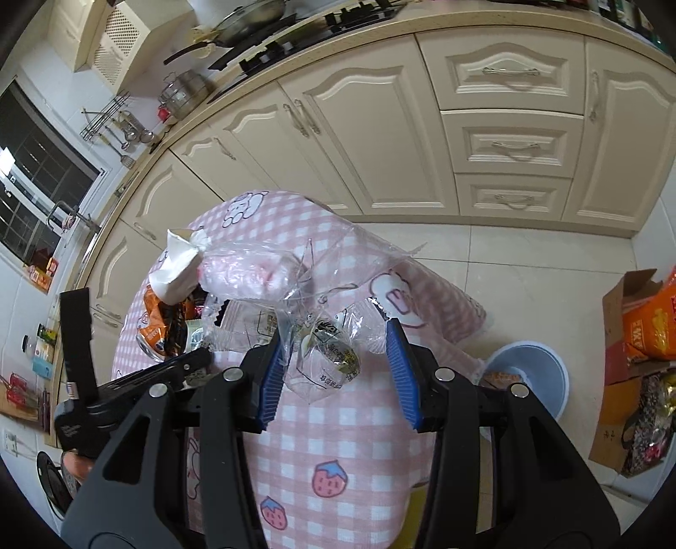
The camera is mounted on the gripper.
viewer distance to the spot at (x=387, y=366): 6.3 inches
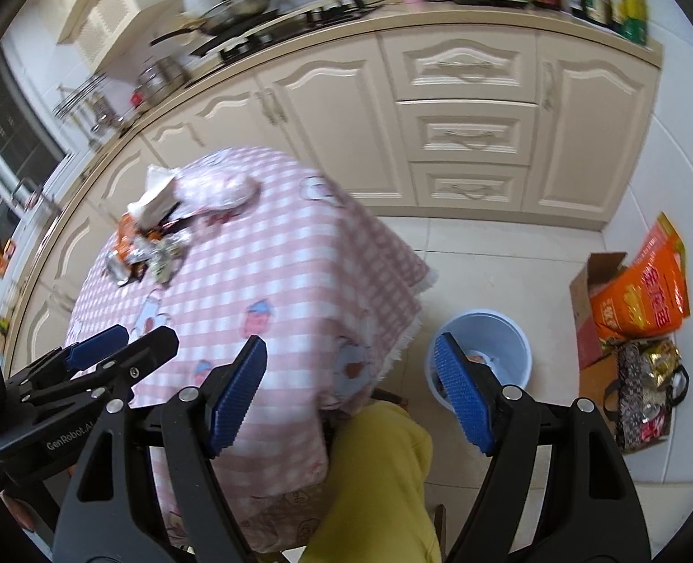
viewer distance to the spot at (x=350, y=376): 9.7 inches
